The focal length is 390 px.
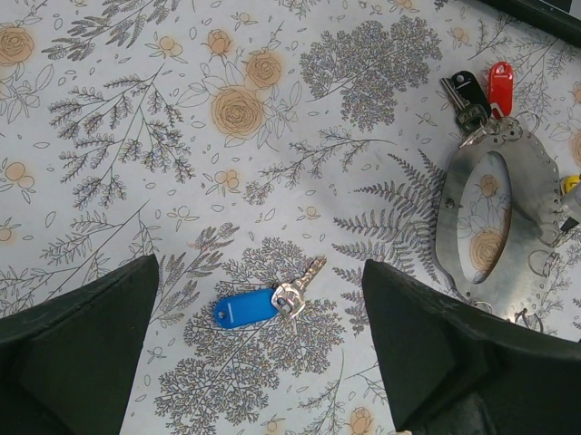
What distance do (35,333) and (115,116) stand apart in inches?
8.96

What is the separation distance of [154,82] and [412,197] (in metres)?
0.218

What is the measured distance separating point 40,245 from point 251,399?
17.9 cm

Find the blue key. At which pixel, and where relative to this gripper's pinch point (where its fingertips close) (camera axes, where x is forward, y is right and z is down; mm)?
(248, 309), offset (123, -17, 44)

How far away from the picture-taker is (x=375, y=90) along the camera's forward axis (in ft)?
1.064

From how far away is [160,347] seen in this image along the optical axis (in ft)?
0.850

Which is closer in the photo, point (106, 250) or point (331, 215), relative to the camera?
point (106, 250)

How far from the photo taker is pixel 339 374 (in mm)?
291

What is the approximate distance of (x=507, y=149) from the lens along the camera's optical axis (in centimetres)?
34.6

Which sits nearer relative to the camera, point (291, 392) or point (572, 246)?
point (291, 392)

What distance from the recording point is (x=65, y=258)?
0.249 m

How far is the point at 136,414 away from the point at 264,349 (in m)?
0.095

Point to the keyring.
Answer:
[538,181]

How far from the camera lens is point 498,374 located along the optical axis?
6.7 centimetres

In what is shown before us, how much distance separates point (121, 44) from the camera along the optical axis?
0.274 m

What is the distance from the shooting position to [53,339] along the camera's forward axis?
75 mm

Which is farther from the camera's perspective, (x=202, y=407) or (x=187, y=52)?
(x=187, y=52)

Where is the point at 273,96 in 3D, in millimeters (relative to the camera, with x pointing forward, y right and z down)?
(300, -13, -93)

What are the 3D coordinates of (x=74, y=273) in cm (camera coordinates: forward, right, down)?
(25.0, -14.4, 3.7)
